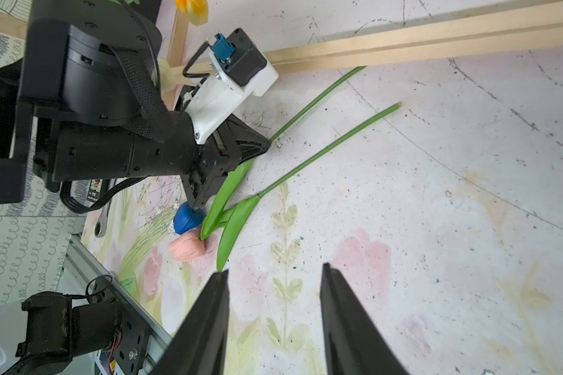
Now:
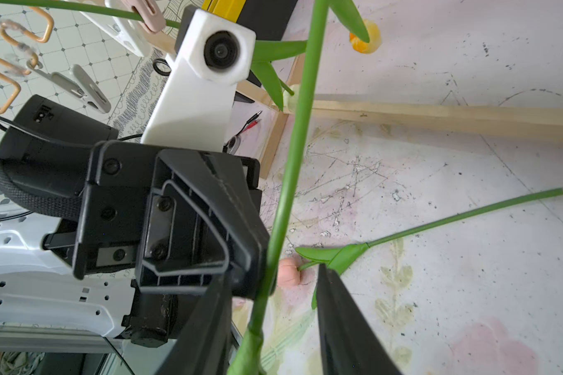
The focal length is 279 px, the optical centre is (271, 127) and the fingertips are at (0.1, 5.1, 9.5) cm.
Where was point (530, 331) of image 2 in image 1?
[384, 230]
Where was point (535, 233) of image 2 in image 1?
[381, 147]
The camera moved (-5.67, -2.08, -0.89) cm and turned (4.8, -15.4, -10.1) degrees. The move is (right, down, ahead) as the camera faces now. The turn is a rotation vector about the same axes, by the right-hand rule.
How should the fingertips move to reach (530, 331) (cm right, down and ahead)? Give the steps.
Match in image 1: (384, 230)
Lens distortion: small
With the camera's turn undone = (384, 230) rotated by (-4.8, 15.4, 10.1) degrees = (464, 307)
Shift in x = 464 - 530 = -66 px
Pixels from centre = 464 - 271 = 193 px
Depth = (focal length * move right - pixels from centre * move ahead) / shift = (279 * (-5.67) - 193 * (-0.89)) / (-66) = (-1581.93 - (-171.77)) / (-66) = -1410.16 / (-66) = 21.4 cm
Right of the camera ≈ 20.0 cm
Down from the camera ≈ 14.7 cm
From the fingertips = (right, down, depth) - fingertips = (20.0, 14.7, 21.4) - (0.1, 5.1, 9.5) = (19.9, 9.6, 11.9) cm
Would closing now pinch that exact spot? no
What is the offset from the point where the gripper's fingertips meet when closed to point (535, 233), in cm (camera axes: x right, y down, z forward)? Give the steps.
Match in image 1: (381, 147)
Lens distortion: small
With the camera's turn undone = (381, 147) rotated by (-4.8, 15.4, 10.1) degrees = (474, 206)
Shift in x = 474 - 535 = -61 px
Pixels from centre = 474 - 271 = 203 px
Depth = (focal length * move right - pixels from centre * move ahead) / shift = (279 * (-5.67) - 203 * (-0.89)) / (-61) = (-1581.93 - (-180.67)) / (-61) = -1401.26 / (-61) = 23.0 cm
Right of the camera ≈ 21.8 cm
Down from the camera ≈ 8.3 cm
From the fingertips = (right, down, depth) - fingertips = (21.8, 8.3, 23.0) - (0.1, 5.1, 9.5) = (21.7, 3.2, 13.5) cm
Would closing now pinch that exact spot? no
